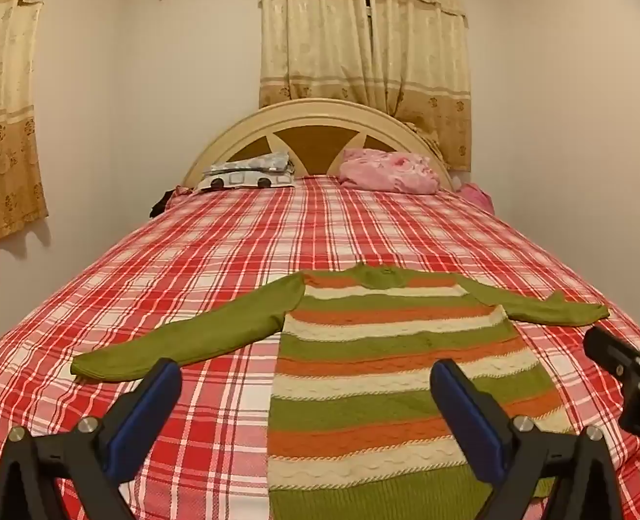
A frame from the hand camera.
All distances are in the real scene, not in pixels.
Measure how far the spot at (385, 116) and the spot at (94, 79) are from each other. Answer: 201 centimeters
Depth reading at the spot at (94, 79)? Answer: 128 centimeters
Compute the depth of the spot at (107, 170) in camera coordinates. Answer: 163 centimeters
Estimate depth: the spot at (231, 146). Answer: 185 centimeters
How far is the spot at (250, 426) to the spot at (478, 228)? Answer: 101 centimeters
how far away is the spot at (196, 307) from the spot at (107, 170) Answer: 182 centimeters
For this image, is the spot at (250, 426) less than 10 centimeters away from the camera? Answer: no
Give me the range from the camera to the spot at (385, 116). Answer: 178 centimeters
